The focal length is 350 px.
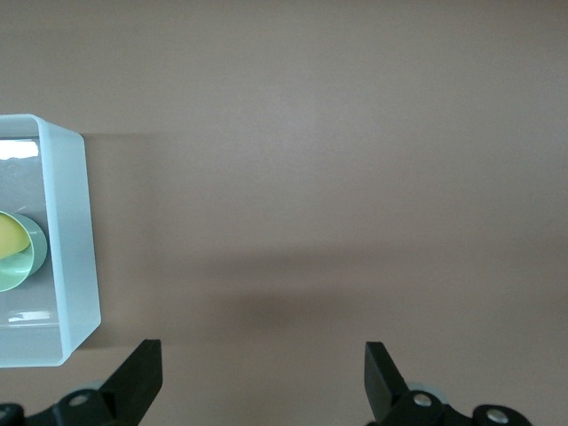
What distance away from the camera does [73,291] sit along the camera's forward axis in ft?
1.547

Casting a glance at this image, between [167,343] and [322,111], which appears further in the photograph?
[167,343]

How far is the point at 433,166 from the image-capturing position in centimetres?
52.1

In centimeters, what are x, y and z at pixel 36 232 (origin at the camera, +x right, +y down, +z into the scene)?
(-37.8, 2.3, 51.6)

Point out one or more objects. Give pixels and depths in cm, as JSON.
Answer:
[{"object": "cup", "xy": [7, 235], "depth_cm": 46.9}, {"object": "bowl", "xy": [31, 257], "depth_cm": 52.4}]

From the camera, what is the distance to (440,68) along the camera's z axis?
50.6cm

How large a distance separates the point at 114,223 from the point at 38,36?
293 millimetres

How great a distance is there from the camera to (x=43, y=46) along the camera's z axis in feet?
1.651

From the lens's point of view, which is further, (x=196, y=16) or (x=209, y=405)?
(x=209, y=405)

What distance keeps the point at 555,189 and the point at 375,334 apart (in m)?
0.356

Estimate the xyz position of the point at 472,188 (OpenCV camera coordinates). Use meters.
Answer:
(0.285, -0.043, 0.525)

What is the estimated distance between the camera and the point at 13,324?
1.791 ft

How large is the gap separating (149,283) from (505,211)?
56.7 centimetres

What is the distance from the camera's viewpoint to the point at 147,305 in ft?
1.791

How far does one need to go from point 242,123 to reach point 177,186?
5.45 inches

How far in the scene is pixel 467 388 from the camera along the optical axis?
1.835 ft

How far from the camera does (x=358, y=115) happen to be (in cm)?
51.3
